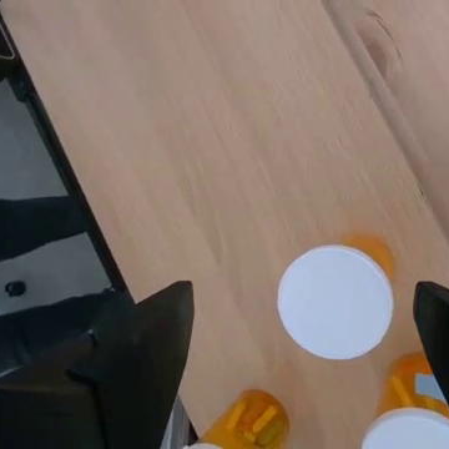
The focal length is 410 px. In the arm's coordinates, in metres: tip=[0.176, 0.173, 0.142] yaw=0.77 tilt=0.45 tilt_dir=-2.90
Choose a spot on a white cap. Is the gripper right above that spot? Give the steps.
White cap: pixel (336, 288)
Spot straight below the gripper: (347, 261)
Error right in the image ≈ -0.003 m
Error up in the image ≈ -0.011 m
Image right, in the arm's axes = (cos(yaw), sin(yaw)) = (cos(0.77), sin(0.77)) = (0.718, 0.696)
Image up, in the arm's axes = (-sin(yaw), cos(yaw)) = (-0.696, 0.718)
Move = error right × image right + error up × image up = -0.003 × (0.718, 0.696) + (-0.011) × (-0.696, 0.718) = (0.006, -0.010) m
Goal = tip + move = (0.176, 0.173) + (0.006, -0.010) = (0.182, 0.163) m
Length of the move = √(0.006² + (-0.010)²) = 0.012 m
Lined up (within 0.02 m)? 0.012 < 0.02, so yes
